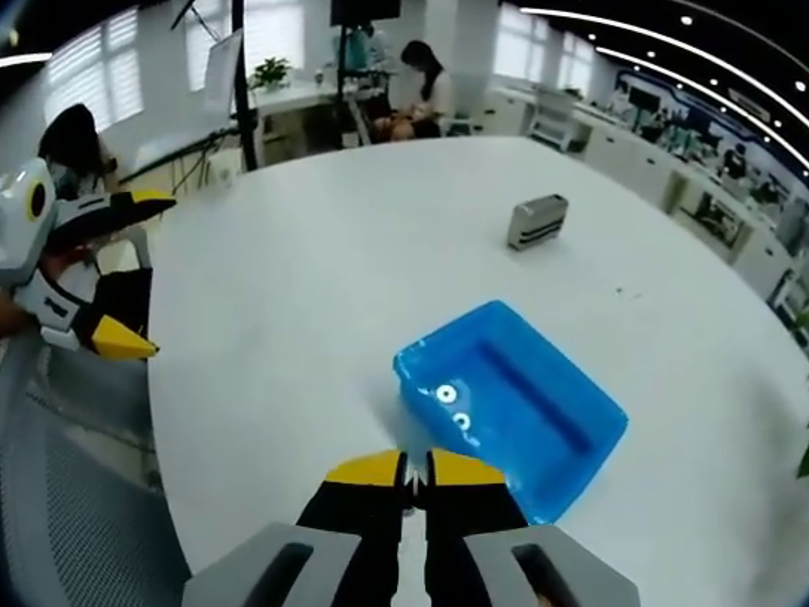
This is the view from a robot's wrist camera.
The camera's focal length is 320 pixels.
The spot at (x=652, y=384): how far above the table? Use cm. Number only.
0.0
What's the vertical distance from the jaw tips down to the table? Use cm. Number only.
11.7
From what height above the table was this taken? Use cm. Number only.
24.8
